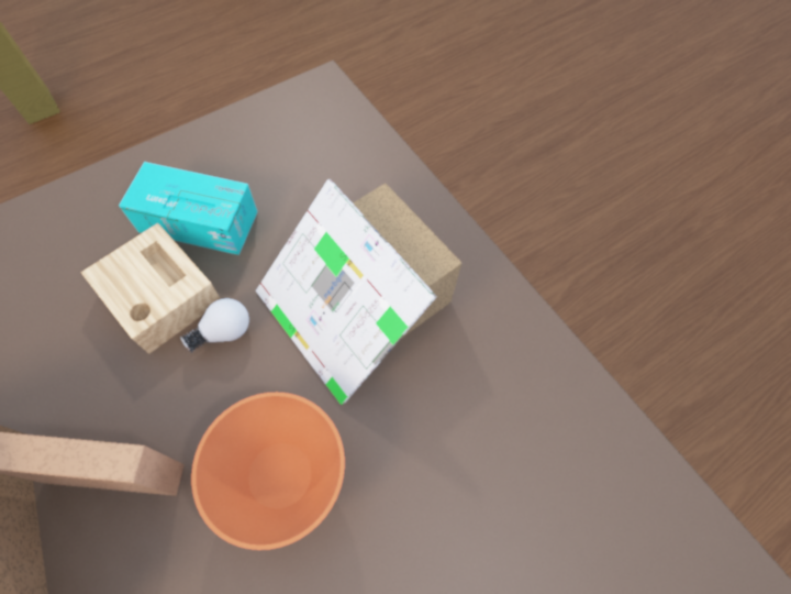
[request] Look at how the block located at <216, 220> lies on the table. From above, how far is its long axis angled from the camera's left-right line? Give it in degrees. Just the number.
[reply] 13
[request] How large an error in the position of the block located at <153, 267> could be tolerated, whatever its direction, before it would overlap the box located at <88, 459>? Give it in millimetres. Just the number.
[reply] 86
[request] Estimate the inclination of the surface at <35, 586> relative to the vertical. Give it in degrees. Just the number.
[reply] 0
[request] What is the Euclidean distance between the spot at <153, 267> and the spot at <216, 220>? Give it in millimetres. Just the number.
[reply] 70
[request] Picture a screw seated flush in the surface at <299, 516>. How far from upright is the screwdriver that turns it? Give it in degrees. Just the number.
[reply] 55
